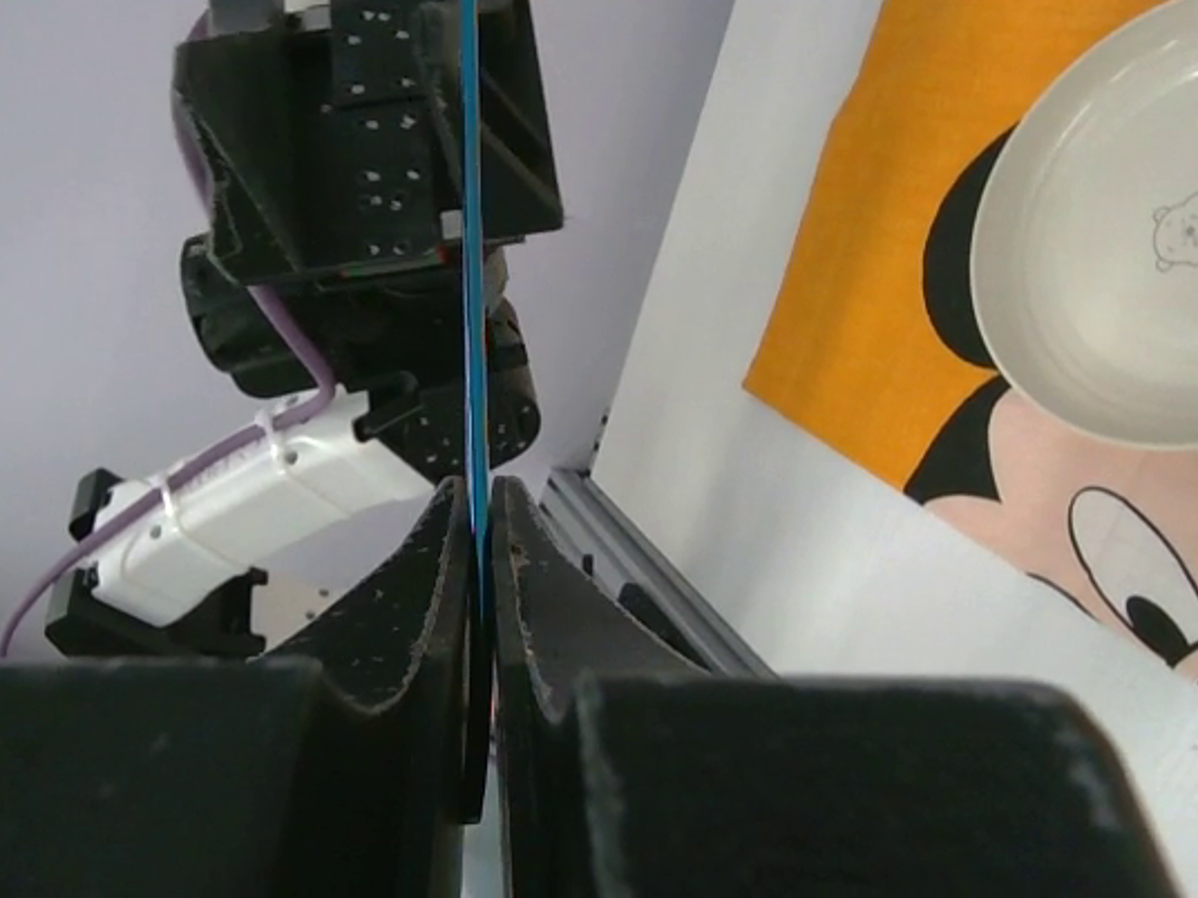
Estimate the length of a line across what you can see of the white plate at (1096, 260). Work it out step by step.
True size ≈ 18.6 cm
Opposite edges: (1096, 45), (1096, 434)
Size in pixels = 434 − 45 = 389 px
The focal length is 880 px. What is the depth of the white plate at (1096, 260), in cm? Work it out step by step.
Distance from the camera = focal length × true size ÷ size in pixels = 880 × 18.6 ÷ 389 = 42.1 cm
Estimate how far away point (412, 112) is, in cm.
24.8
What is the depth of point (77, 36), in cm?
66.4
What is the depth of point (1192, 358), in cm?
37.0
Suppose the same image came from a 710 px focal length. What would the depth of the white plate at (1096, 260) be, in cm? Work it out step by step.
Distance from the camera = focal length × true size ÷ size in pixels = 710 × 18.6 ÷ 389 = 33.9 cm
